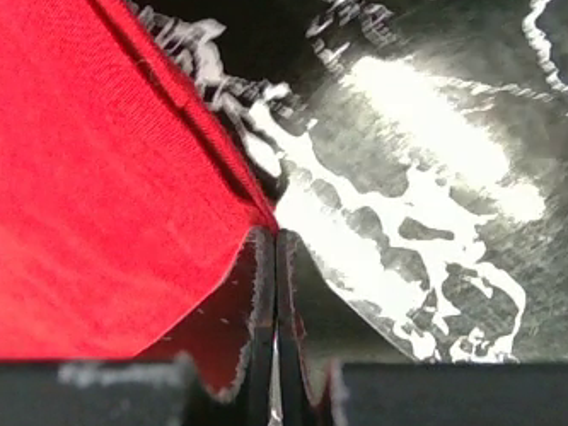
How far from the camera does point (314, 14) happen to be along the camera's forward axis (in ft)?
0.572

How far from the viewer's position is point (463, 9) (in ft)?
0.530

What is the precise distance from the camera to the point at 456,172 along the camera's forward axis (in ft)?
0.623

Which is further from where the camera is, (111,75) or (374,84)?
(111,75)

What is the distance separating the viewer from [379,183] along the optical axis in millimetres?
201

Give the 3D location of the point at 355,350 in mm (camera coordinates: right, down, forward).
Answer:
(9, 17, 84)

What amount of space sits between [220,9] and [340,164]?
5.7 cm

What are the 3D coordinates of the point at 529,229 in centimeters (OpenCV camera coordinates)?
(7.1, 0.5, 19.4)

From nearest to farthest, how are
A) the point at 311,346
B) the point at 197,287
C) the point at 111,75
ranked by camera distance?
the point at 311,346
the point at 111,75
the point at 197,287

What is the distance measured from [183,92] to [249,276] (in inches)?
4.10

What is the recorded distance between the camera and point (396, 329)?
9.26 inches

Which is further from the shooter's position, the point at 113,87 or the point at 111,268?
the point at 111,268

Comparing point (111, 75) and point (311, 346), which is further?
point (111, 75)

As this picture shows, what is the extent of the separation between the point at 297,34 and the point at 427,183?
5.7 centimetres

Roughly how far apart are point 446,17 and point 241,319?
0.105 metres

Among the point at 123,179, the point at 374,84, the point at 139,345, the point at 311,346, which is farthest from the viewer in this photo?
the point at 139,345

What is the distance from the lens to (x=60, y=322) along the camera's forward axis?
290 millimetres

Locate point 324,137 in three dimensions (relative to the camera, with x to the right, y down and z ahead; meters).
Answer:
(0.012, -0.023, 0.197)

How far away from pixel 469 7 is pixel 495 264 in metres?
0.082

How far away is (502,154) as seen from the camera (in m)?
0.182

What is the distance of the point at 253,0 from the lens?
177 millimetres

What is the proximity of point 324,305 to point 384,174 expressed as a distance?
0.104 meters

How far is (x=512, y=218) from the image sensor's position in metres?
0.194
